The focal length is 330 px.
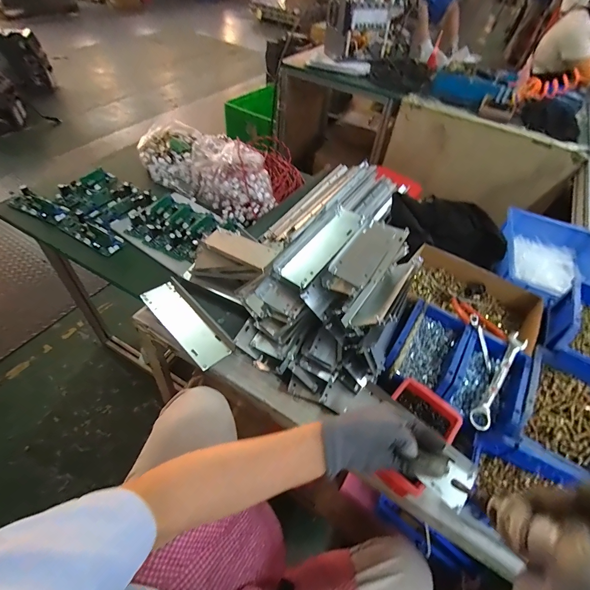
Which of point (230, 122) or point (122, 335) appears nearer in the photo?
point (122, 335)

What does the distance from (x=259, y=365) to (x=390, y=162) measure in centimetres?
158.2

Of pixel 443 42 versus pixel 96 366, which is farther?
pixel 443 42

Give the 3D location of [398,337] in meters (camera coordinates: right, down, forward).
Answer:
(0.174, 0.071, 0.551)

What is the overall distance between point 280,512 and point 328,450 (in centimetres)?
89.0

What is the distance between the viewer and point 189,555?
0.43 meters

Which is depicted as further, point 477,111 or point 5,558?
point 477,111

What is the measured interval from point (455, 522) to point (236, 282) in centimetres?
51.5

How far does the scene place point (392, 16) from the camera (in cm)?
176.2

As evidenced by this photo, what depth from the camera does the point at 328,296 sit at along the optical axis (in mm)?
539

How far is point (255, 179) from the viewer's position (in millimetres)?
918

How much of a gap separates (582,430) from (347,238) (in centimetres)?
46.1

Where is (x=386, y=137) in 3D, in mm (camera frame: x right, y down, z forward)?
(489, -843, 1748)

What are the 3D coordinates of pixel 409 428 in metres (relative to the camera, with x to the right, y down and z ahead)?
(0.144, 0.168, 0.410)

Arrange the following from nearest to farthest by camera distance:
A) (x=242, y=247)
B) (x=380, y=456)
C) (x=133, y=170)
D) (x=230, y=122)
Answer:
1. (x=380, y=456)
2. (x=242, y=247)
3. (x=133, y=170)
4. (x=230, y=122)

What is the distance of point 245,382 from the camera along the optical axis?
0.54m

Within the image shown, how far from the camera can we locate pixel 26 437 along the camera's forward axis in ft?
3.73

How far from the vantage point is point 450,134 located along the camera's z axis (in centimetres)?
148.9

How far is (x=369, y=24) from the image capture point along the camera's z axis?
175.8 cm

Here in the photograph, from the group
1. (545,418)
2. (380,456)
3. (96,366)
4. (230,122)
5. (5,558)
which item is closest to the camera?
(5,558)

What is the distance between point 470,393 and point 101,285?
157.2cm

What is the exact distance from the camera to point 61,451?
113.7 cm

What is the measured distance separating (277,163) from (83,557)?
3.425ft
